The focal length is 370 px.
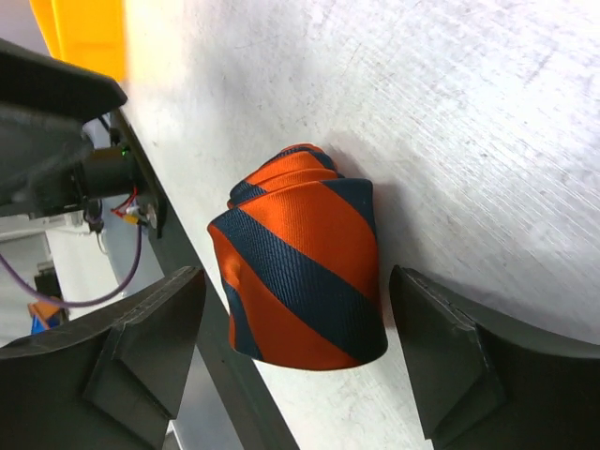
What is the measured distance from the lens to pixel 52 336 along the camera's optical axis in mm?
78

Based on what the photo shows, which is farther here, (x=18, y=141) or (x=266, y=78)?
(x=266, y=78)

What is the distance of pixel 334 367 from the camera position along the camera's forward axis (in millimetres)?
124

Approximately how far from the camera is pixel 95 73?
172 millimetres

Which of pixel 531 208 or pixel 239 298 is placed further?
pixel 239 298

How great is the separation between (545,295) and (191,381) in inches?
19.75

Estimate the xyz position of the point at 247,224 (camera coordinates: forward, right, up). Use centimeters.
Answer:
(13.6, -1.8, 0.0)

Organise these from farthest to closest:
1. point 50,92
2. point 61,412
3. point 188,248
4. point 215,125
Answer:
point 188,248 → point 215,125 → point 50,92 → point 61,412

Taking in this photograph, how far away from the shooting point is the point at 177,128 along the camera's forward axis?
32.9cm

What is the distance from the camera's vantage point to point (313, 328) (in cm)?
12.5

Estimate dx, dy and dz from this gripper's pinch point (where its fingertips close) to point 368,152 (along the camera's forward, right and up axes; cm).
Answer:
(0.3, 3.2, 4.8)

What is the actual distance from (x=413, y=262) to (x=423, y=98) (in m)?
0.062

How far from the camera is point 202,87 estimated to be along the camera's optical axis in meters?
0.270

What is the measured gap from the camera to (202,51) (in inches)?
10.04

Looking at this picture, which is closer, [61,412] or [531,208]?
[61,412]

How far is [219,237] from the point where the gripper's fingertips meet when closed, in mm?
32

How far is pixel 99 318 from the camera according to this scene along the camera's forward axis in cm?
9.0

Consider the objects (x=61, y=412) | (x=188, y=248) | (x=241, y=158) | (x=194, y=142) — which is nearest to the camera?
(x=61, y=412)

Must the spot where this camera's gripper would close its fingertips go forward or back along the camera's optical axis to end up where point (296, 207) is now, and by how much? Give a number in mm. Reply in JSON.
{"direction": "back", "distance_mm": 22}

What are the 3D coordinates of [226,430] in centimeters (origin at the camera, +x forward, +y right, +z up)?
(42.2, -8.3, -23.9)

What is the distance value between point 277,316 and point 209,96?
190mm

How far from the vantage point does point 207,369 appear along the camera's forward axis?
42.9cm

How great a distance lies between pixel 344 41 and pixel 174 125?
0.744 ft

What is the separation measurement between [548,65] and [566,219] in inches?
1.62

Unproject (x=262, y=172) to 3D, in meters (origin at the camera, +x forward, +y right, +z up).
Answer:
(0.149, -0.014, 0.020)

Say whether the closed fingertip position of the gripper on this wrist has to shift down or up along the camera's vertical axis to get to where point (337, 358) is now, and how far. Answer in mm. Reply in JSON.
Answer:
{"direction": "down", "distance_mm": 27}

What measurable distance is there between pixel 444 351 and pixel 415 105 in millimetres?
82
